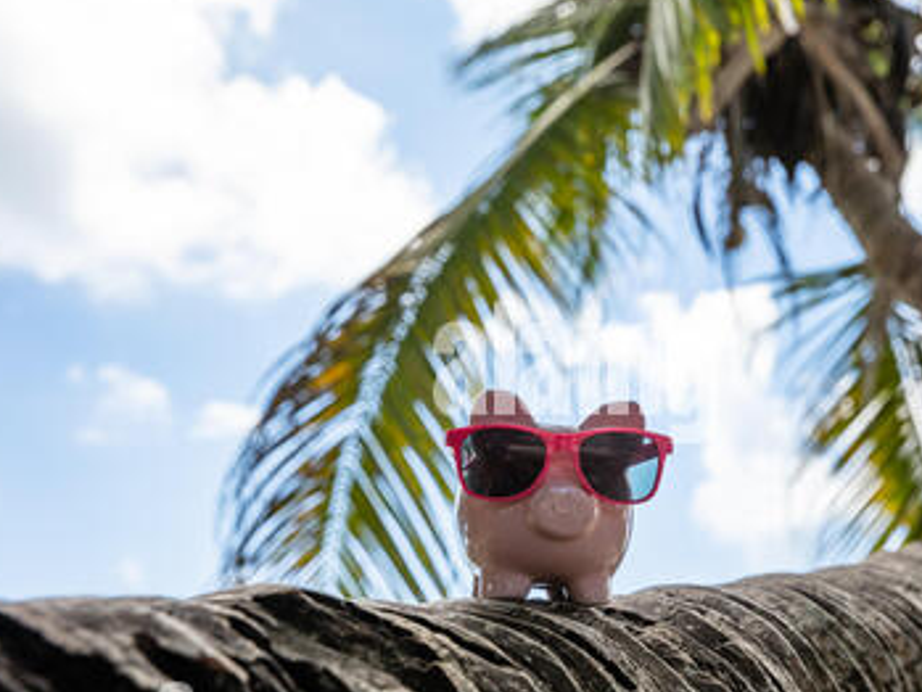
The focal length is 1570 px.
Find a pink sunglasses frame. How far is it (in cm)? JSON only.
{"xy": [553, 450], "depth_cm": 100.1}
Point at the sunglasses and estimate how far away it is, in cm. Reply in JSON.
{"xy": [537, 450], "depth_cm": 99.8}
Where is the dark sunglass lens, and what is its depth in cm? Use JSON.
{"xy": [500, 460], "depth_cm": 100.0}
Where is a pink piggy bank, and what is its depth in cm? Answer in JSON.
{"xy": [550, 495], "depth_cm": 99.8}
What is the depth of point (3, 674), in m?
0.674
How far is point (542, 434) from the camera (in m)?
0.998
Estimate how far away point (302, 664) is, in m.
0.750
